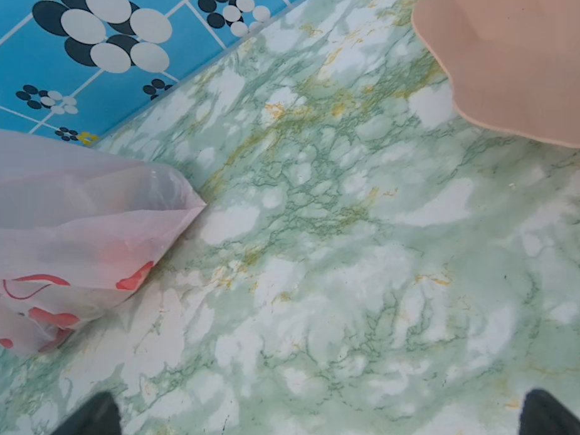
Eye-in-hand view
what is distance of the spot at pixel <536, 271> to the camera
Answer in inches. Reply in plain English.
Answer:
10.3 inches.
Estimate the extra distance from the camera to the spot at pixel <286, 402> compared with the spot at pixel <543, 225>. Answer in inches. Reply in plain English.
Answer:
That's about 3.3 inches.
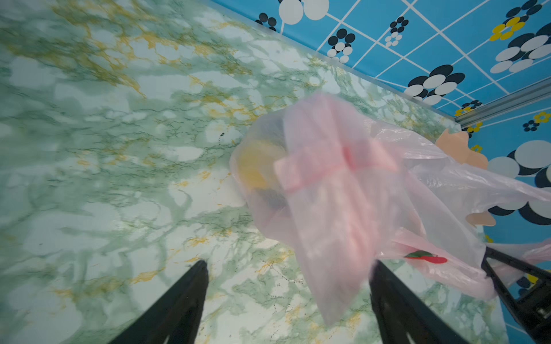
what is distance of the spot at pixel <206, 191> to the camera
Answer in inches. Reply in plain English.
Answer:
12.0 inches.
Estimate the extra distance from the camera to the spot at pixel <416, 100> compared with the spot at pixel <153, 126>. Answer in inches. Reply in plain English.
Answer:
That's about 14.2 inches.
